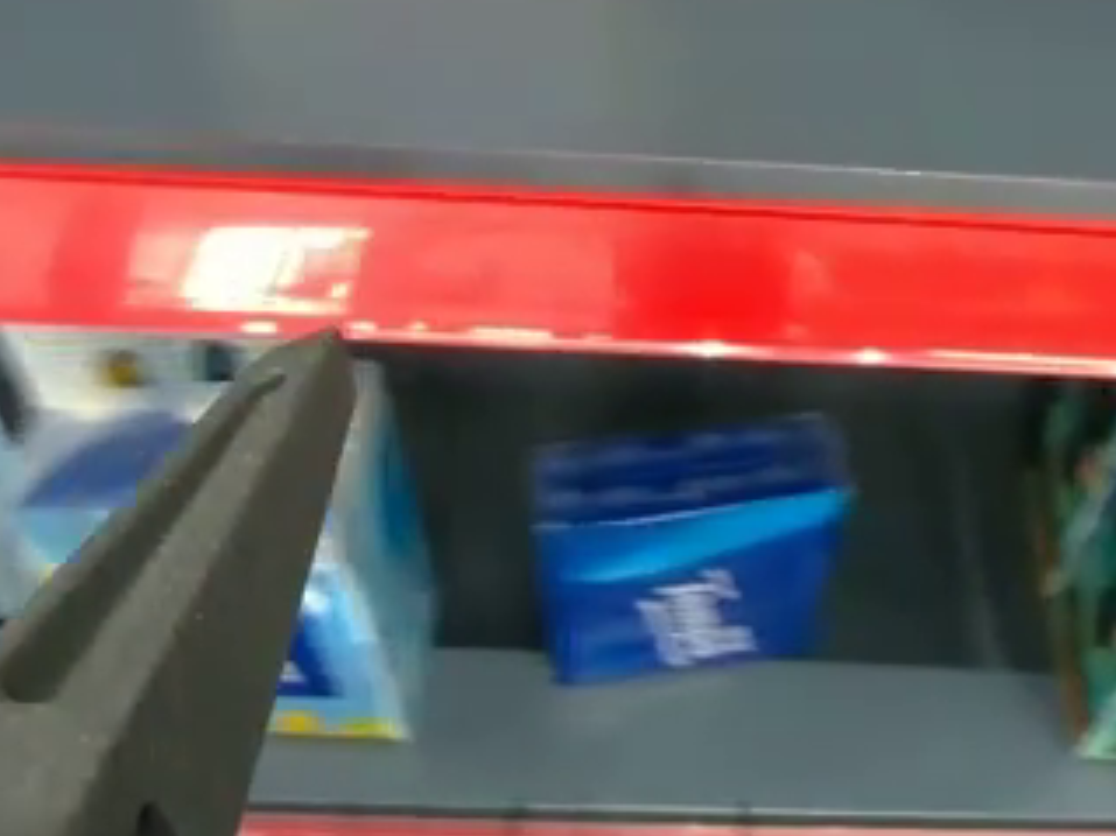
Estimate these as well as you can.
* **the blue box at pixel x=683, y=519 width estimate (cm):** 14.6
